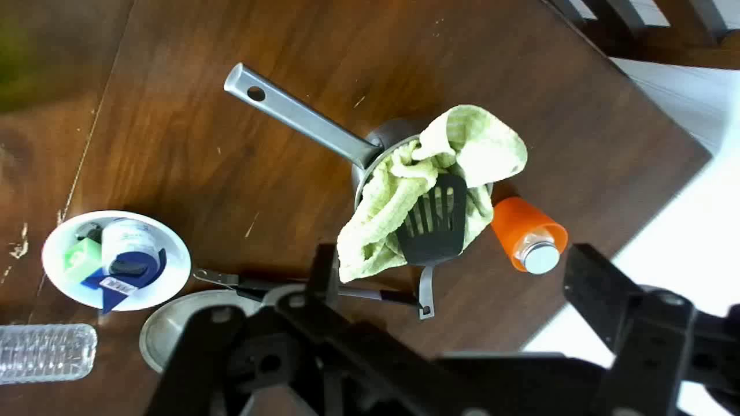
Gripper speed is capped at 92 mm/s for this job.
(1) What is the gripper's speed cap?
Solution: 92 mm/s
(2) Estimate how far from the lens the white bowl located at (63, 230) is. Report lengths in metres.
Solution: Its depth is about 0.440 metres.
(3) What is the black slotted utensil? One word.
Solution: Spatula
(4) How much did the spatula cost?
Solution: The photo can't show what the spatula cost.
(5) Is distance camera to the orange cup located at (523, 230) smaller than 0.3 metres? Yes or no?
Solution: No
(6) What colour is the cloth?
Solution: Pale yellow-green
